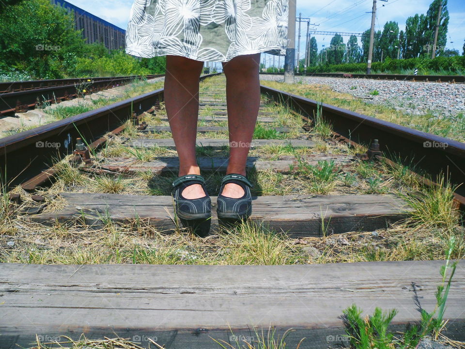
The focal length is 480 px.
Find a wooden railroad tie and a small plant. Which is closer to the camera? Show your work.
Wooden railroad tie: pixel (263, 210), depth ≈ 171.6 cm
Small plant: pixel (441, 297), depth ≈ 121.8 cm
Comparison: 121.8 < 171.6
Closer to the camera: small plant
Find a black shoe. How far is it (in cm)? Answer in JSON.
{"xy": [192, 206], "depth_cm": 159.9}
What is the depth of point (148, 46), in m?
1.681
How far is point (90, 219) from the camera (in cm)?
167.8
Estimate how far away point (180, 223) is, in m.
1.673
